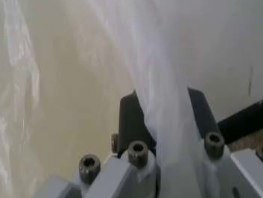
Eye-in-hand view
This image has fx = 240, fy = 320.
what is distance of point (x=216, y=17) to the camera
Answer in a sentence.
Along the camera's viewing axis, point (x=216, y=17) is 367 millimetres out.

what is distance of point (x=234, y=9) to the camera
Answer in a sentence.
Along the camera's viewing axis, point (x=234, y=9) is 356 millimetres out.

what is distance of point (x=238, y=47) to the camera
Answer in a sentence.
Along the camera's viewing axis, point (x=238, y=47) is 392 millimetres out.

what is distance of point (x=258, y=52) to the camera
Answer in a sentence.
Along the camera's viewing axis, point (x=258, y=52) is 393 millimetres out.

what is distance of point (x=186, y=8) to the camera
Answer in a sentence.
Along the camera's viewing axis, point (x=186, y=8) is 363 millimetres out.

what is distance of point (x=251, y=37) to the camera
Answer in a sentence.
Along the camera's viewing axis, point (x=251, y=37) is 380 millimetres out.

